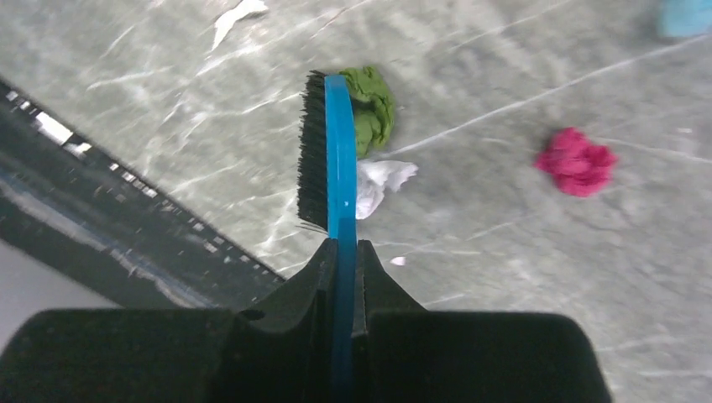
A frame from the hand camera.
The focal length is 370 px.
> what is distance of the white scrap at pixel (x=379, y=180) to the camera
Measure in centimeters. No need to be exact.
22 cm
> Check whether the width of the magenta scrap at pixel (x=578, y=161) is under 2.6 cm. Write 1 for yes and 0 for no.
0
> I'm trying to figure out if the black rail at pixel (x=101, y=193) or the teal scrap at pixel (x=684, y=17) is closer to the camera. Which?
the teal scrap
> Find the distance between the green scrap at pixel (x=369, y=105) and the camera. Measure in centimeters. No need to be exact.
18 cm
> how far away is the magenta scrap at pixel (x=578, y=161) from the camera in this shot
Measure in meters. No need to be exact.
0.20 m
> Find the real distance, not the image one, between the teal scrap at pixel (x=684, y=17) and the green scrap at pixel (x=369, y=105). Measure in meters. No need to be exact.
0.15 m
